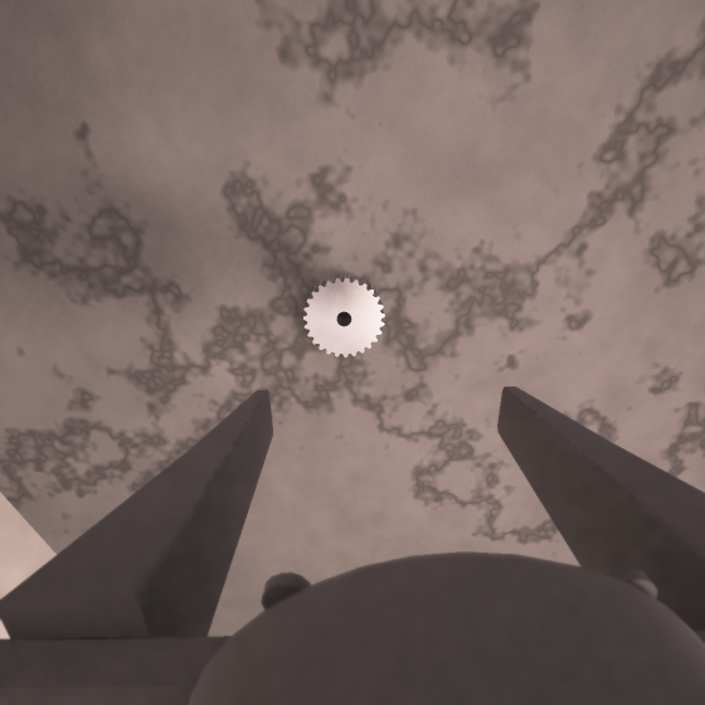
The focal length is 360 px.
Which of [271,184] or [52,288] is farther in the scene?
[52,288]

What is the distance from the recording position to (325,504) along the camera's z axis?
0.297 metres

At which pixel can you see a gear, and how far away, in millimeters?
(343, 329), 223 millimeters

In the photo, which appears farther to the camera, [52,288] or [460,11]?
[52,288]

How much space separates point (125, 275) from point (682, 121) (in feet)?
1.144

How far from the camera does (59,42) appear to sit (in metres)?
0.191

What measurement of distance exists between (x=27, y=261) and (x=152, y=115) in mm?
125

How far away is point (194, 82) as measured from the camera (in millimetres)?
197

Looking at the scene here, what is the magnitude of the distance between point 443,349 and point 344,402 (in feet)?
0.268

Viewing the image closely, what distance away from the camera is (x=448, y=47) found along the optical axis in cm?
19.3

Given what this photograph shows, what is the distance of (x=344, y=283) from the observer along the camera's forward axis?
21.4 cm

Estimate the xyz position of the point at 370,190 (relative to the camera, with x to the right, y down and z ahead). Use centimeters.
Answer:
(1.1, -9.8, 21.6)

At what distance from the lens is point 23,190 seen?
215 mm

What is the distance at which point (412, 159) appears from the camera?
0.691 ft

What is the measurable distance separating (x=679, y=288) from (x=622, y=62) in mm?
142

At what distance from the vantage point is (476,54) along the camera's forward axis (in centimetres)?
19.4

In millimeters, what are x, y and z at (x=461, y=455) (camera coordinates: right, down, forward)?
(86, 81, 281)

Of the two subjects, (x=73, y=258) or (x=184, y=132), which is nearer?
(x=184, y=132)
